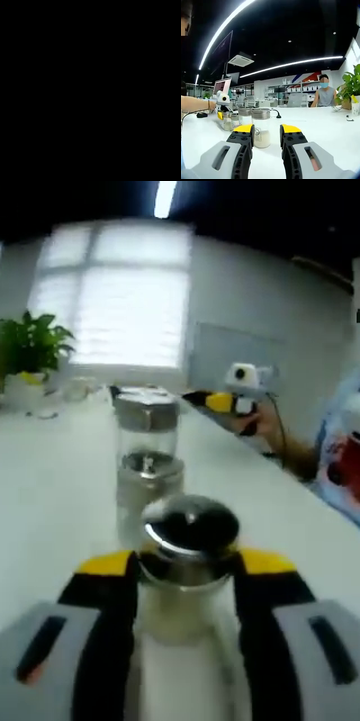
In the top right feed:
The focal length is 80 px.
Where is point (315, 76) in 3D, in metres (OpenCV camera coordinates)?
(3.031, -0.853, 4.589)

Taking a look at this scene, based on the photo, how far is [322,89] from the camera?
1.411 metres

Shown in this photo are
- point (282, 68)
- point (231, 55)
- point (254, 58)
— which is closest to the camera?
point (231, 55)

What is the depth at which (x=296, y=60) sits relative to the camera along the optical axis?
145.11 inches

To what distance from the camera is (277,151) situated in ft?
0.549

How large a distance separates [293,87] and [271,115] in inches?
196.17

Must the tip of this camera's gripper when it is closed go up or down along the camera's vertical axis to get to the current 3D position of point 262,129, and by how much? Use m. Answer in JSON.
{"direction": "down", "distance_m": 0.056}

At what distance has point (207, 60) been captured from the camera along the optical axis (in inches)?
107.21

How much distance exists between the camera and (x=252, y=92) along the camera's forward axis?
17.491ft

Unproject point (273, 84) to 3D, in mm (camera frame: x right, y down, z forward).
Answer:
(225, -358, 5583)

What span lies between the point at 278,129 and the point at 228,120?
238 millimetres

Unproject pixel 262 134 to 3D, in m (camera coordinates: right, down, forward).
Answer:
(-0.023, 0.126, 0.193)

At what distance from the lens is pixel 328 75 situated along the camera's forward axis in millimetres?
4062

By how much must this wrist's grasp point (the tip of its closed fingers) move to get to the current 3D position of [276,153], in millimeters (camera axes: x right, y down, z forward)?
(11, 118, 34)

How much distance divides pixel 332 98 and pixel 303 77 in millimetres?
4154

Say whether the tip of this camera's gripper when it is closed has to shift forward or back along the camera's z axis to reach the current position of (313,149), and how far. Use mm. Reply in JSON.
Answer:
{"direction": "back", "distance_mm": 83}

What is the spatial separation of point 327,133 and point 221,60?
1002 mm

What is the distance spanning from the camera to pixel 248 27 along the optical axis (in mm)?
1598

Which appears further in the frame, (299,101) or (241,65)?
(241,65)

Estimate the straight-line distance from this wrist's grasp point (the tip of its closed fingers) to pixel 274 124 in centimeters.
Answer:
33.9

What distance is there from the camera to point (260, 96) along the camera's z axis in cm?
535.6

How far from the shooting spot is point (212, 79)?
4728 mm

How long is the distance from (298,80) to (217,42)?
203.21 inches

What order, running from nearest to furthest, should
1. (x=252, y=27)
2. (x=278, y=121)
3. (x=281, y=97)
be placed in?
(x=278, y=121) → (x=252, y=27) → (x=281, y=97)

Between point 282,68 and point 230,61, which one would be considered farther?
point 282,68

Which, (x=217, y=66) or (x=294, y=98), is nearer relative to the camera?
(x=217, y=66)

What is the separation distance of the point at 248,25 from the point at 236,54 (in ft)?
4.498
